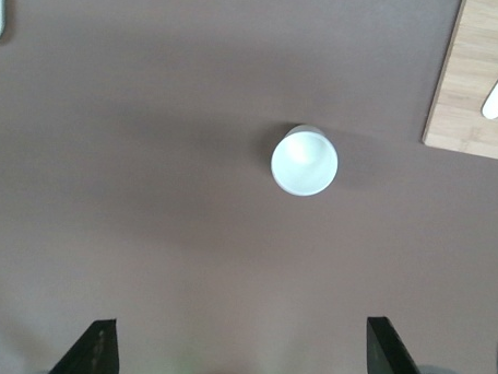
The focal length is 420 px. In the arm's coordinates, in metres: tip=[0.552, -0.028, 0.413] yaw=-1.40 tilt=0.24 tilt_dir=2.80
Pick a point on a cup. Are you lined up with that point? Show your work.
Cup: at (305, 158)
Going straight down, the gripper lands at: (296, 114)
Offset right in the picture ≈ 0.013 m
Offset up in the picture ≈ -0.040 m
Picture right, in the arm's axes = (cos(yaw), sin(yaw)) = (cos(-1.40), sin(-1.40)) = (0.170, -0.985)
Picture up, in the arm's axes = (-sin(yaw), cos(yaw)) = (0.985, 0.170)
Move = offset right × picture right + offset up × picture up = 0.013 × (0.170, -0.985) + (-0.040) × (0.985, 0.170) = (-0.037, -0.020) m
Goal = tip + move = (0.552, -0.028) + (-0.037, -0.020) = (0.515, -0.048) m
Length of the move = √((-0.037)² + (-0.020)²) = 0.042 m
Lined up (within 0.02 m)? 0.042 ≥ 0.02, so no
